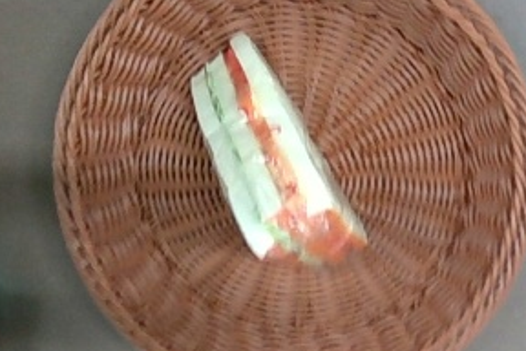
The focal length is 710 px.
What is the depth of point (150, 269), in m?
0.473
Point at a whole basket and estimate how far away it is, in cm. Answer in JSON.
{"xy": [426, 280], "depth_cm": 47.9}
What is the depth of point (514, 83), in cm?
41.2
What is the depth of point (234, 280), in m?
0.485
